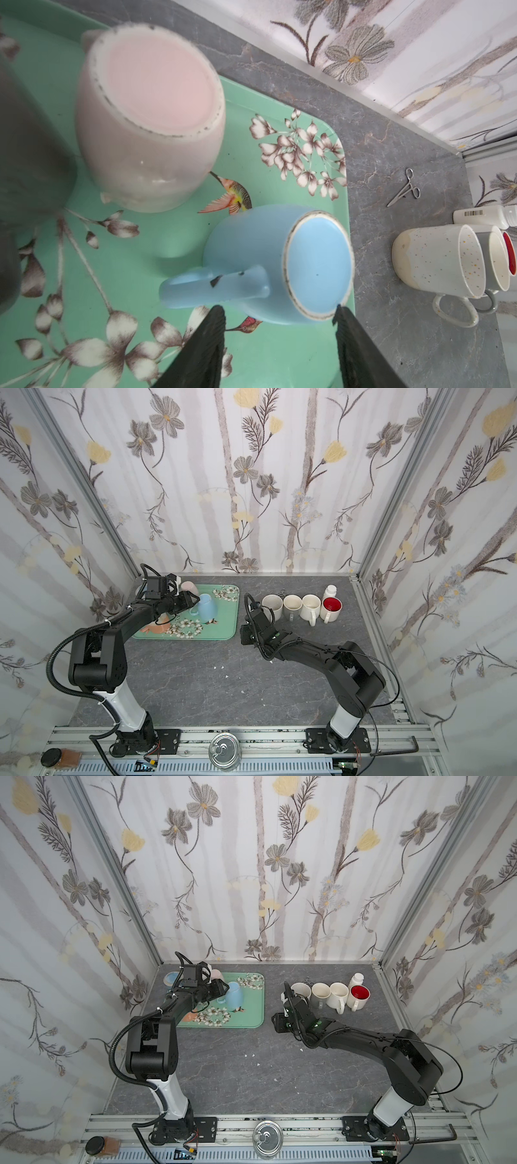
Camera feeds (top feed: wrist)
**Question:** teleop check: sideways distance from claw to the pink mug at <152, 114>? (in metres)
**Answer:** 0.05 metres to the left

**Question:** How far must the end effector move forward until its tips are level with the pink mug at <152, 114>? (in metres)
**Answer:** 0.03 metres

